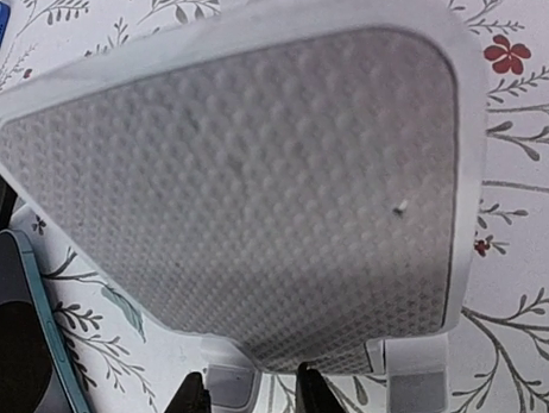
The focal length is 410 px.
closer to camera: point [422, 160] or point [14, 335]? point [422, 160]
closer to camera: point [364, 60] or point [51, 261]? point [364, 60]
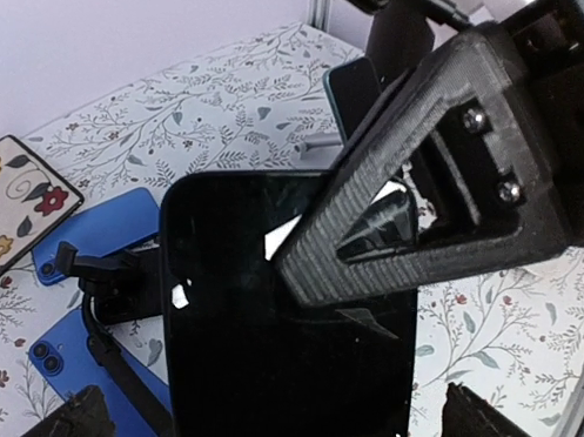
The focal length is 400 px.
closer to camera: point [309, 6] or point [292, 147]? point [292, 147]
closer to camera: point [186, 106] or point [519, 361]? point [519, 361]
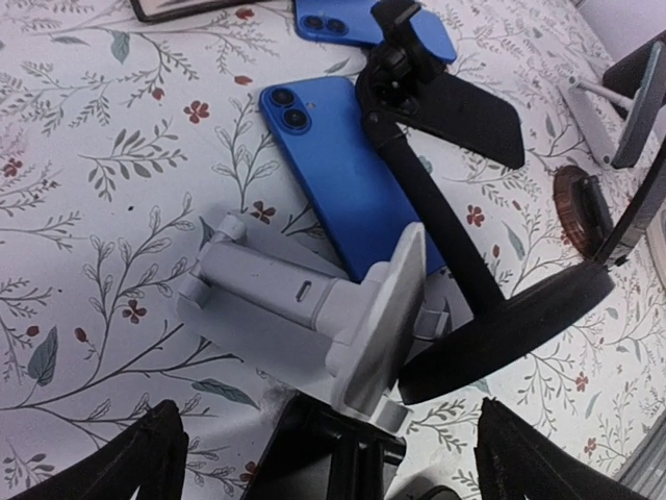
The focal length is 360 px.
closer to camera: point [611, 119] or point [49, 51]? point [49, 51]
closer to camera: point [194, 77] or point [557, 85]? point [194, 77]
